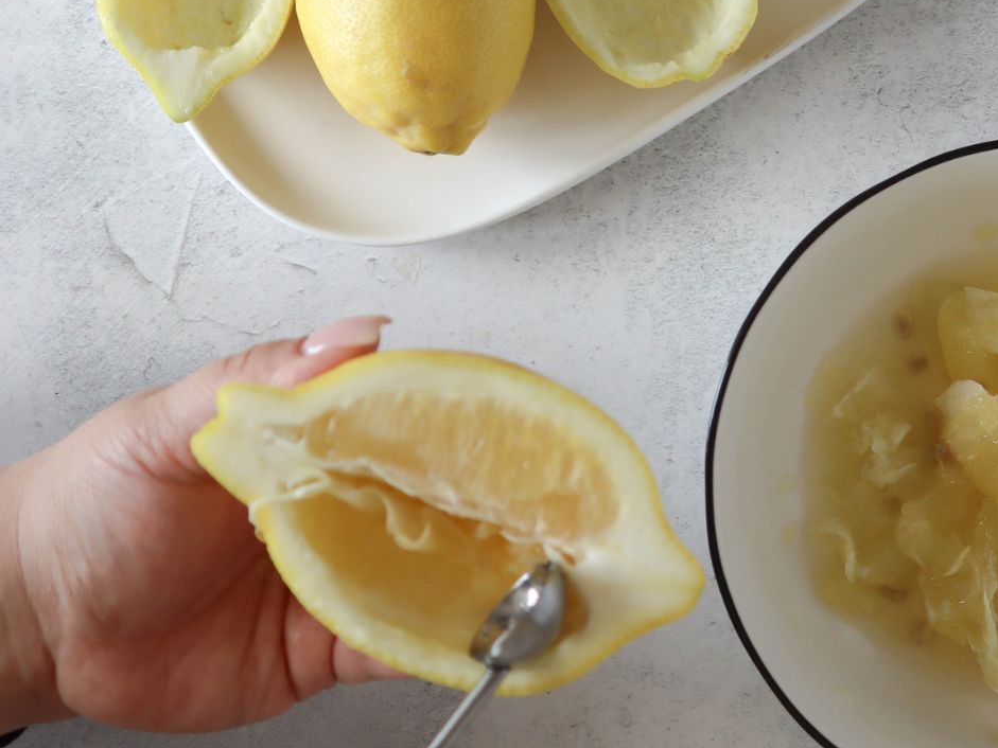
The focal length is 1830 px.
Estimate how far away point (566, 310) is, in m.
0.52
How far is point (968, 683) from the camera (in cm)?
48.2
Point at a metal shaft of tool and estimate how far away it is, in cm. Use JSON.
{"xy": [509, 641], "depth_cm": 39.2}
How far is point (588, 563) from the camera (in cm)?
39.5
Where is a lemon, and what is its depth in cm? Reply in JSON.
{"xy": [449, 506], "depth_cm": 39.7}
